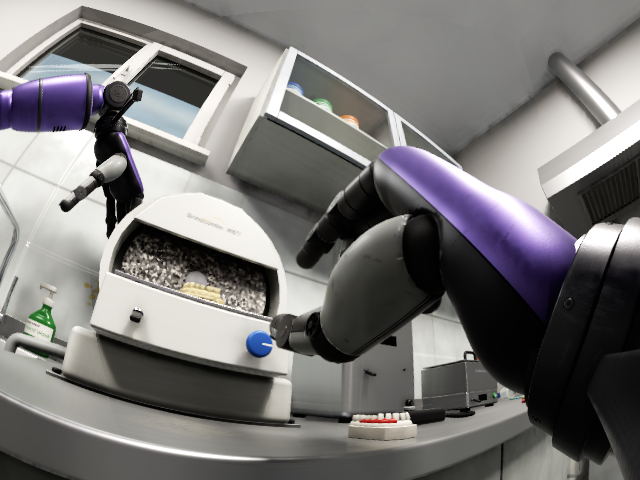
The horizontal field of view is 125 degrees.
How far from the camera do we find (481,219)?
3.91 inches

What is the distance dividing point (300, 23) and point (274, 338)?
1997 millimetres

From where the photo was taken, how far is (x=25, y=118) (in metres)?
0.352

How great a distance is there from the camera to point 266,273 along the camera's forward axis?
53.8cm

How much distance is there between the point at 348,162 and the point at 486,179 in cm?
166.7

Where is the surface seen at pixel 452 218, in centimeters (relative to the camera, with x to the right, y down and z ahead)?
(5.4, -0.9, 11.2)

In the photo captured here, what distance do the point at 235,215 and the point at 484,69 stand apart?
7.144ft

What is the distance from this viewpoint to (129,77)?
3.272 feet

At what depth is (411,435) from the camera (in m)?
0.239

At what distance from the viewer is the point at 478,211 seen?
0.103m

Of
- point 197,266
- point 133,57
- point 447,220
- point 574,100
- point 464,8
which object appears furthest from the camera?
point 574,100

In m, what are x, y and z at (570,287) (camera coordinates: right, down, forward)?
(0.073, 0.014, 0.063)

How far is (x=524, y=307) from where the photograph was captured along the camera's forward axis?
0.241 ft

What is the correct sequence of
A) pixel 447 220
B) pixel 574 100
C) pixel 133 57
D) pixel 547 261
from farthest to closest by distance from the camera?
pixel 574 100 > pixel 133 57 > pixel 447 220 > pixel 547 261

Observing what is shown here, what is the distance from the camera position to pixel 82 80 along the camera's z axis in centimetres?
43.5

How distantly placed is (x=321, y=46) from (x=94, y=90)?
1.656m

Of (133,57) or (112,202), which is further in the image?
(133,57)

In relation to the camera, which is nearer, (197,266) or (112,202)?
(197,266)

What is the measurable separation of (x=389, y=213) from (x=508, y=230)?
157 mm

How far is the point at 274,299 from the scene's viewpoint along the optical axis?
50.4 cm

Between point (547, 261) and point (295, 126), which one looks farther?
point (295, 126)

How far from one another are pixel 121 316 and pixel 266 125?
718 mm

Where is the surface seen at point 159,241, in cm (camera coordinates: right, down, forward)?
(-25.8, 0.2, 42.5)
